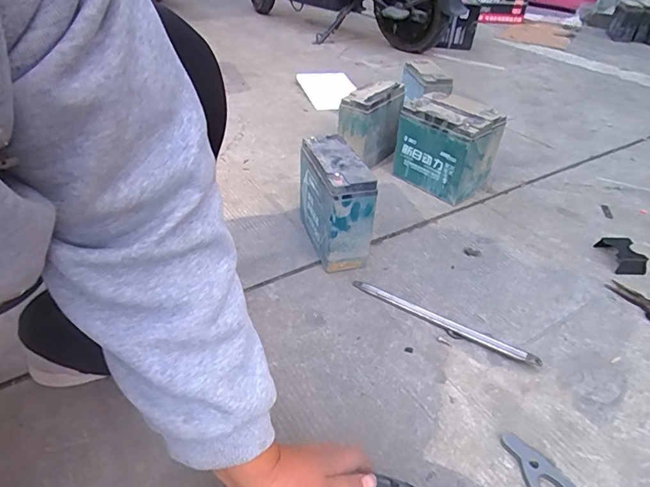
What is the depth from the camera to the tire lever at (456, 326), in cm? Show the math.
Edges: (352, 285), (542, 365)
Actual size parallel to the image plane: about 30.8 cm
Size in the image = sqrt((542 - 352)^2 + (365 - 285)^2) = 206 px
Focal length: about 450 px
Distance = focal length * actual size / size in the image = 450 * 30.8 / 206 = 67.3 cm
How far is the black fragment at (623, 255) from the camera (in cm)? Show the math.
Edges: (608, 237), (639, 275)
Actual size parallel to the image plane: about 8.9 cm
Size in the image = sqrt((639 - 608)^2 + (275 - 237)^2) = 49 px
Distance = focal length * actual size / size in the image = 450 * 8.9 / 49 = 81.7 cm
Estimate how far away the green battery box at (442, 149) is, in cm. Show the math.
Edges: (461, 97), (428, 193)
Actual size parallel to the image plane: about 22.0 cm
Size in the image = sqrt((461 - 428)^2 + (193 - 97)^2) = 102 px
Distance = focal length * actual size / size in the image = 450 * 22.0 / 102 = 97.1 cm
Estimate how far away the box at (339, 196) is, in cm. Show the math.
Edges: (336, 134), (336, 272)
Actual size parallel to the image plane: about 23.8 cm
Size in the image = 272 - 134 = 138 px
Distance = focal length * actual size / size in the image = 450 * 23.8 / 138 = 77.6 cm
